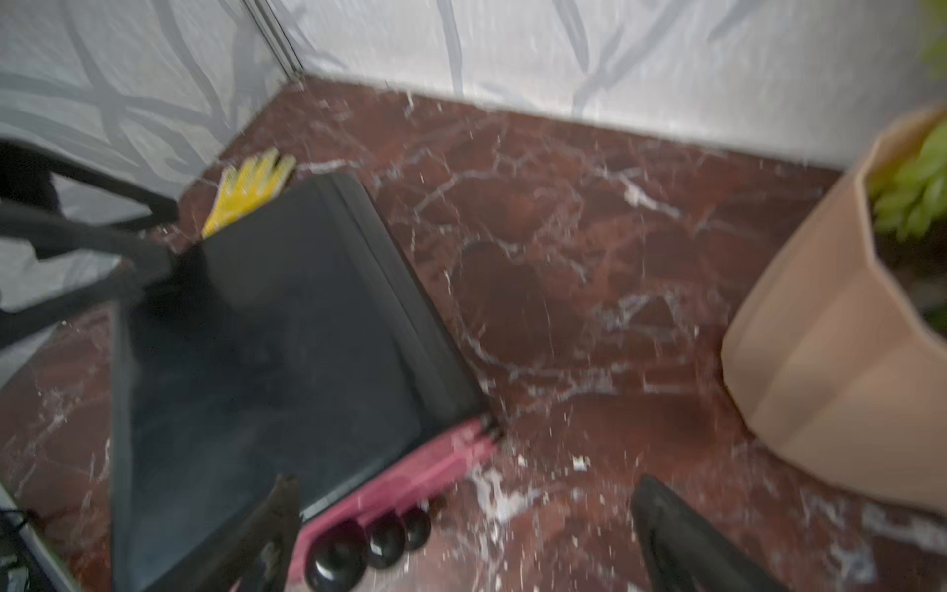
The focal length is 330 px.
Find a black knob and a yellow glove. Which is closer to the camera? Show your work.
Black knob: pixel (337, 560), depth ≈ 15.5 cm
Yellow glove: pixel (248, 188), depth ≈ 52.3 cm
Comparison: 15.5 < 52.3
Closer to the camera: black knob
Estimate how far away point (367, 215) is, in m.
0.22
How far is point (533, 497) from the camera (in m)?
0.29
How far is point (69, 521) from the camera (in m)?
0.35
